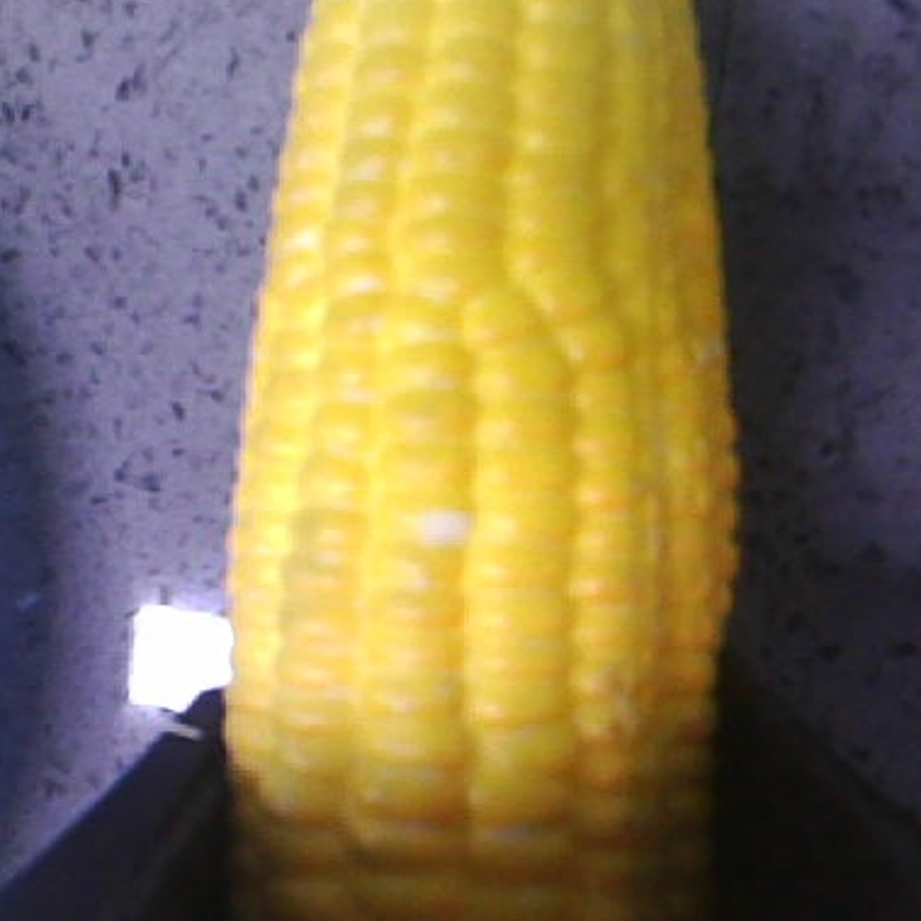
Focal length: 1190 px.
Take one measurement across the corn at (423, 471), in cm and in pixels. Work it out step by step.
Physical span ≈ 4.5 cm
Edges: (241, 471), (735, 471)
Apparent span = 735 − 241 = 494 px
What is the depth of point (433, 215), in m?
0.10
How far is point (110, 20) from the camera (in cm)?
15.9
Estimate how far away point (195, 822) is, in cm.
9.2
